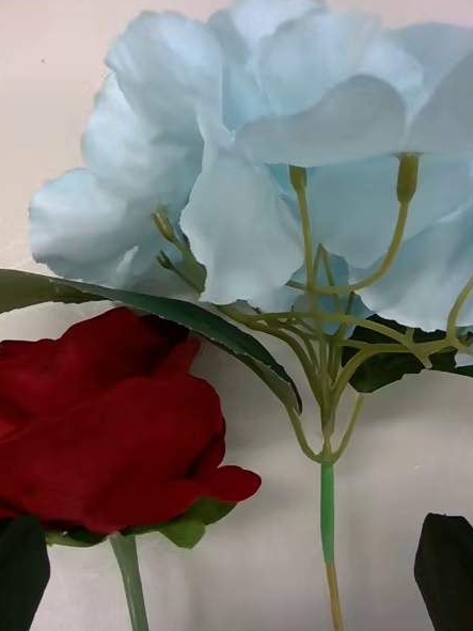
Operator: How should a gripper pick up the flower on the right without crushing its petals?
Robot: Grip it gently by the main stem, below where the branches meet.
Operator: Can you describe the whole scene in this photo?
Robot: Two artificial-looking flowers lie on a pale, plain surface: a red rose at the lower left and a light blue cluster of petals across the top. The blue one has many thin branches meeting at a single stem, with green leaves nearby. Dark shapes show at the lower left and right edges.
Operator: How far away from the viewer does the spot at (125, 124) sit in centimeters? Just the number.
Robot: 9.9
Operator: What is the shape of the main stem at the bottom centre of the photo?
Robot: Long, thin and nearly straight
